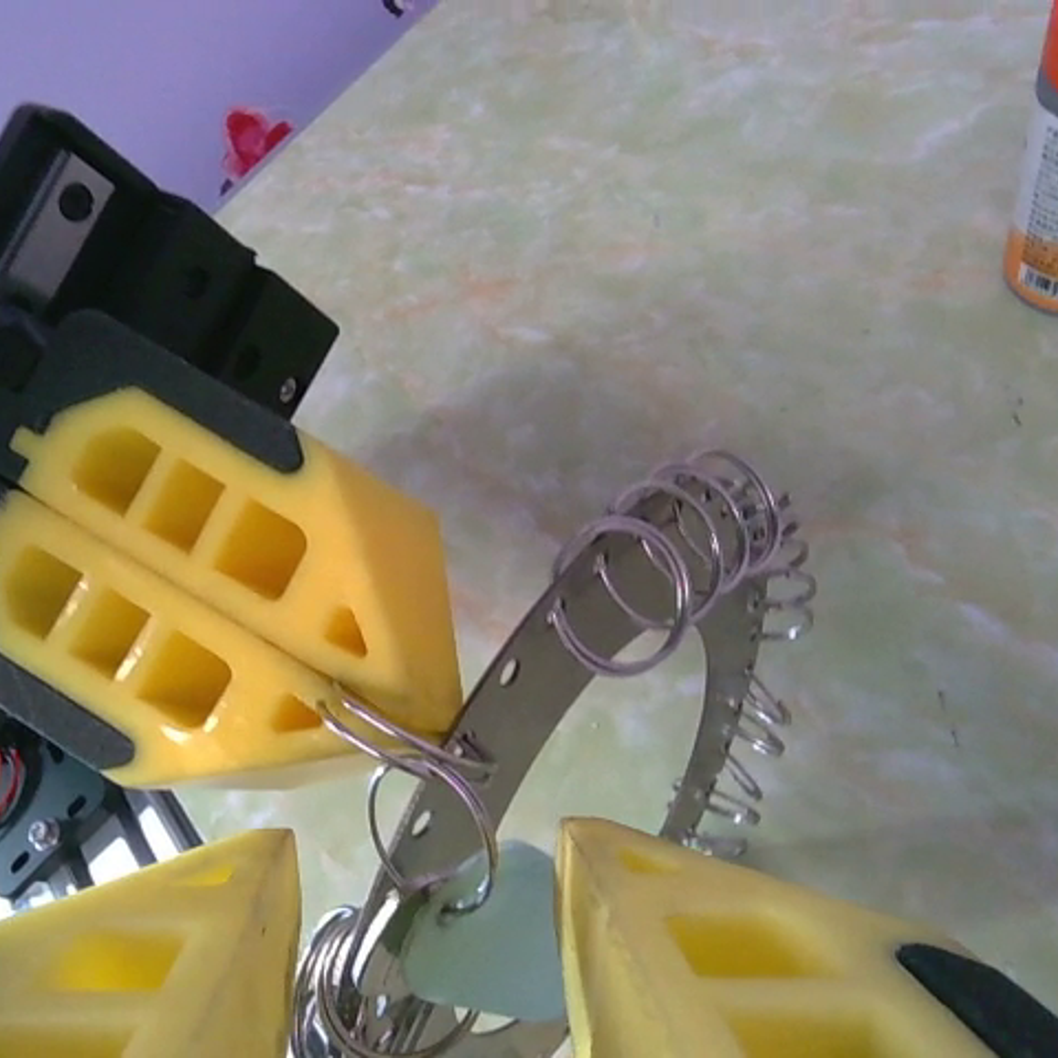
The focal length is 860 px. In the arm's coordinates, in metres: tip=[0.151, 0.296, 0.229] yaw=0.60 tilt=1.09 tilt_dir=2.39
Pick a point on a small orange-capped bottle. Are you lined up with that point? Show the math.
Small orange-capped bottle: at (1056, 247)
Going straight down, the gripper lands at: (720, 1028)
Error right in the picture ≈ 0.169 m
Error up in the picture ≈ 0.222 m
Picture right, in the arm's axes = (cos(yaw), sin(yaw)) = (cos(0.60), sin(0.60)) = (0.825, 0.565)
Picture up, in the arm's axes = (-sin(yaw), cos(yaw)) = (-0.565, 0.825)
Move = error right × picture right + error up × picture up = 0.169 × (0.825, 0.565) + 0.222 × (-0.565, 0.825) = (0.014, 0.279) m
New position = tip + move = (0.151, 0.296) + (0.014, 0.279) = (0.165, 0.575) m
Distance to move = √(0.014² + 0.279²) = 0.279 m
Lined up (within 0.02 m)? 0.279 ≥ 0.02, so no
